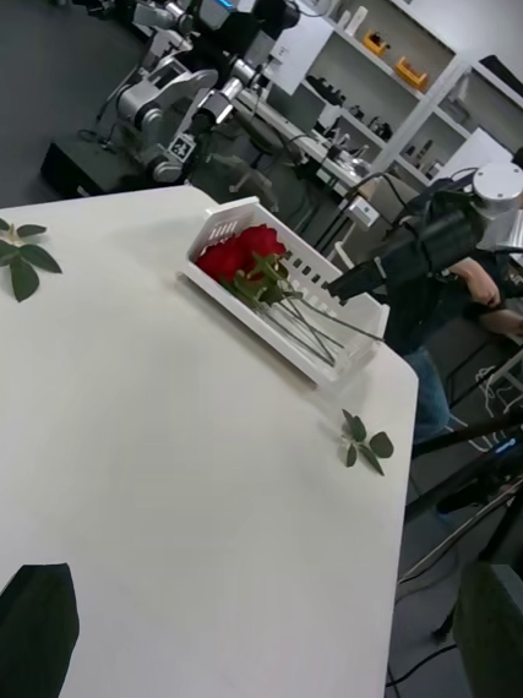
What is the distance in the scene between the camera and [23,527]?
0.395 m

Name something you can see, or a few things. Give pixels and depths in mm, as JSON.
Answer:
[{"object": "red flowers", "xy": [240, 252], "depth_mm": 825}]

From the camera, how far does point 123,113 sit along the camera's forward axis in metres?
2.020

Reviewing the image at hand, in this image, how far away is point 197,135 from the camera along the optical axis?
6.722 ft

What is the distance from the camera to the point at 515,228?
0.664 metres

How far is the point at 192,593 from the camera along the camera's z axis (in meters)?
0.439

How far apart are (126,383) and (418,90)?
5679 mm

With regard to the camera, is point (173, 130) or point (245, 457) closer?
point (245, 457)

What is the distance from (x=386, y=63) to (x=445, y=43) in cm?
61.5

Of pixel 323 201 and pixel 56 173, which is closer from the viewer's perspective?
pixel 56 173

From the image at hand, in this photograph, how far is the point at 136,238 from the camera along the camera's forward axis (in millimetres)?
832

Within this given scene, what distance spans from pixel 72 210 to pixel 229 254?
0.262m

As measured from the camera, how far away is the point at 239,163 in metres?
3.866

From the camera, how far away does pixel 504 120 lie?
16.496ft

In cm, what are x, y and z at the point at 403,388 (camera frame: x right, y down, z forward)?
(31.1, 8.7, 105.0)

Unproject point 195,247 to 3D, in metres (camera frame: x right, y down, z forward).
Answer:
(-0.110, -0.170, 0.803)

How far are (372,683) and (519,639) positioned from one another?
492 mm

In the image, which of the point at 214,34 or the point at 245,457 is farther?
the point at 214,34
